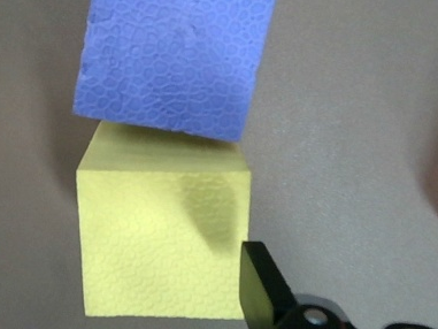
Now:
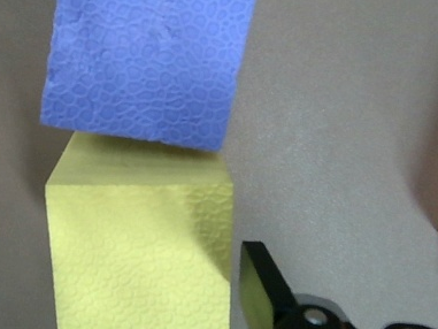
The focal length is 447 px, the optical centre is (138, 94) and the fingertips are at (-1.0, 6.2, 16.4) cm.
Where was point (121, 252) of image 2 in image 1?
[145, 234]
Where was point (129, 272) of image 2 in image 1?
[152, 252]
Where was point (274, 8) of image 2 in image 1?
[291, 9]
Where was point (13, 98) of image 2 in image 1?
[41, 90]
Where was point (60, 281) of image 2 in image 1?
[88, 260]
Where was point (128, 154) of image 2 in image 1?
[152, 144]
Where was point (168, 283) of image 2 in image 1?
[188, 264]
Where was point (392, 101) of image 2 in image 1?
[403, 99]
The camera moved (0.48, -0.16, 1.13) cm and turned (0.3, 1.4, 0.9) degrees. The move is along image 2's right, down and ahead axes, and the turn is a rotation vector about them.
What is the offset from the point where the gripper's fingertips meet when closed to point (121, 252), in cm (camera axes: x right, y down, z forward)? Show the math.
Same point in image 1: (145, 234)
Lens distortion: small
Corrected for the turn = (145, 234) rotated by (-0.3, -1.4, -0.9) degrees = (136, 237)
Parallax in x = 136 - 121 = 15 px
Pixels from centre = 136 - 138 = -2 px
Depth = (focal length * move right - pixels from centre * move ahead) / parallax = (447 * 0.48 - (-2) * 1.13) / 15 = (214.56 - (-2.26)) / 15 = 216.82 / 15 = 14.5 cm
Right of the camera = (x - centre x) * depth / focal length = (121 - 138) * 14.5 / 447 = -0.6 cm
Down from the camera = (y - centre y) * depth / focal length = (252 - 94) * 14.5 / 447 = 5.1 cm
From the fingertips = (right, down, depth) - fingertips = (-0.6, 5.1, 14.5) - (-1.0, 6.2, 16.4) = (0.4, -1.1, -1.9) cm
If I closed now, would that point be between the fingertips? maybe
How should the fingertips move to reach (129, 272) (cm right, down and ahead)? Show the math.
Same point in image 1: (152, 252)
Lens distortion: small
Corrected for the turn = (152, 252) rotated by (-0.3, -1.4, -0.9) degrees = (144, 254)
Parallax in y = 254 - 272 = -18 px
Pixels from centre = 254 - 94 = 160 px
Depth = (focal length * move down - pixels from centre * move ahead) / parallax = (447 * (-0.16) - 160 * 1.13) / (-18) = (-71.52 - 180.8) / (-18) = -252.32 / (-18) = 14.0 cm
Right of the camera = (x - centre x) * depth / focal length = (129 - 138) * 14.0 / 447 = -0.3 cm
Down from the camera = (y - centre y) * depth / focal length = (272 - 94) * 14.0 / 447 = 5.6 cm
From the fingertips = (right, down, depth) - fingertips = (-0.3, 5.6, 14.0) - (-1.0, 6.2, 16.4) = (0.7, -0.6, -2.4) cm
If I closed now, would that point be between the fingertips? yes
